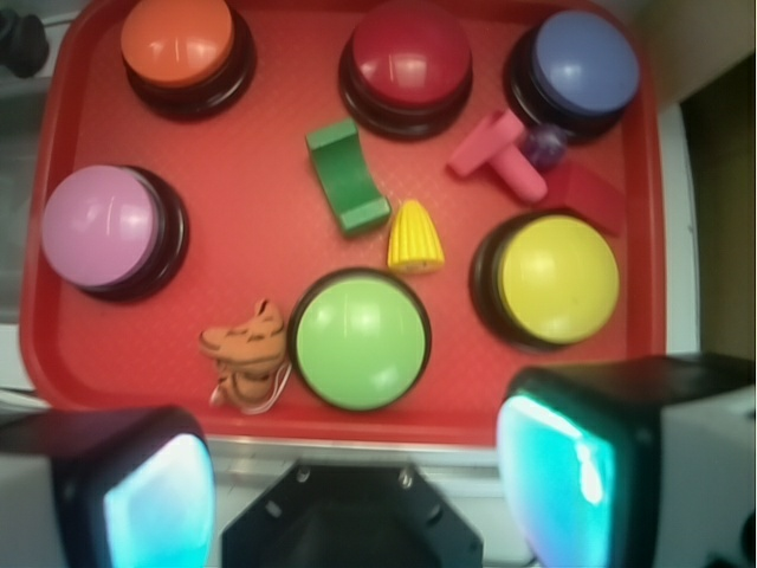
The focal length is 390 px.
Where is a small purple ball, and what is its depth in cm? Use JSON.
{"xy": [545, 142], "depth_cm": 23.1}
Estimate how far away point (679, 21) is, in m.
0.218
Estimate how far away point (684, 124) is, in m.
0.273
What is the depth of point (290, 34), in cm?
26.0
